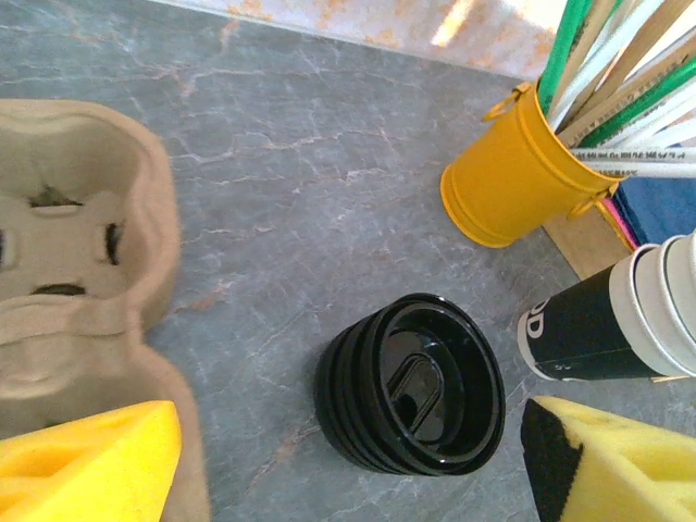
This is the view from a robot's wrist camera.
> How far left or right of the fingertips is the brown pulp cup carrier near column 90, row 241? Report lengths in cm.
12.6 to the left
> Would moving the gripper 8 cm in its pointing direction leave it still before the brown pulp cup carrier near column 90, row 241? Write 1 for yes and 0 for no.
1
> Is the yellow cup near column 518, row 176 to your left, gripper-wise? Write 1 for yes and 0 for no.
0
